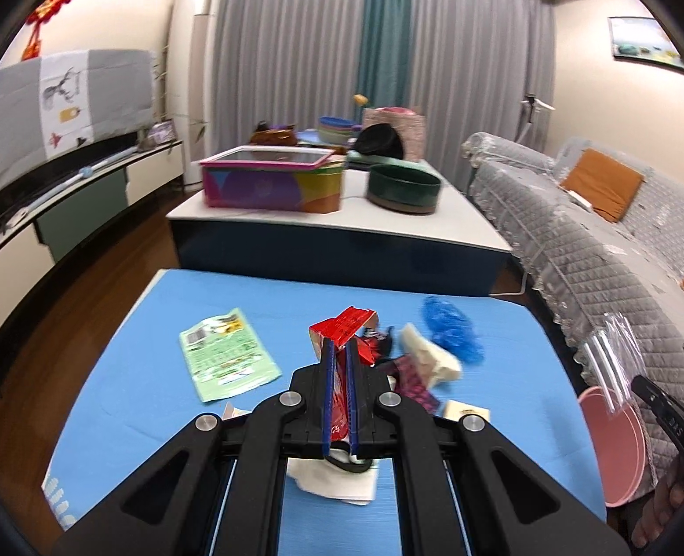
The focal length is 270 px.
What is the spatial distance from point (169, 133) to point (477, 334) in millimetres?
1913

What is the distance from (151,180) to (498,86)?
8.647ft

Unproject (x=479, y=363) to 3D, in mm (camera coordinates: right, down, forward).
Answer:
(188, 117, 323)

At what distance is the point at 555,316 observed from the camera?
755 millimetres

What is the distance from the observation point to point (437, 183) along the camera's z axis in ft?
1.550

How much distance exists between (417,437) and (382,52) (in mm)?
2243

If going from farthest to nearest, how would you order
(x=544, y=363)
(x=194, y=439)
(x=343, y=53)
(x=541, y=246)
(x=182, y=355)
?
(x=343, y=53)
(x=541, y=246)
(x=544, y=363)
(x=182, y=355)
(x=194, y=439)

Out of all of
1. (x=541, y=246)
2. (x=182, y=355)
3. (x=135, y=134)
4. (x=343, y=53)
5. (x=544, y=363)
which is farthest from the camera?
(x=343, y=53)

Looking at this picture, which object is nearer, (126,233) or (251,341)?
(251,341)

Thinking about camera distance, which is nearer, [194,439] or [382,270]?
[194,439]

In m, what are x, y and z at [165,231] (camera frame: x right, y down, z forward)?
(-0.979, -0.260, 1.254)

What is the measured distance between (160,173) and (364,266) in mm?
1531

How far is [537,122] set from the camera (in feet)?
5.175

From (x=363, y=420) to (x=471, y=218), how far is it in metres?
0.511

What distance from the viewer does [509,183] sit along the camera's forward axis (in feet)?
3.724

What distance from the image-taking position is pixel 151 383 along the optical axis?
24.7 cm

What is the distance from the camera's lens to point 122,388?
0.229 metres

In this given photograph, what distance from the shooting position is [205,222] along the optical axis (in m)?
0.394

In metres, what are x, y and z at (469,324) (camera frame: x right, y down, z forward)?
(0.188, 0.069, 0.365)

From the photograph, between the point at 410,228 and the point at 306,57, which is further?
the point at 306,57

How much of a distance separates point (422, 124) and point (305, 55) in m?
1.507

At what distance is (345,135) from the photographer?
79.3 cm

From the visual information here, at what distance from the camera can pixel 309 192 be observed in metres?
0.398
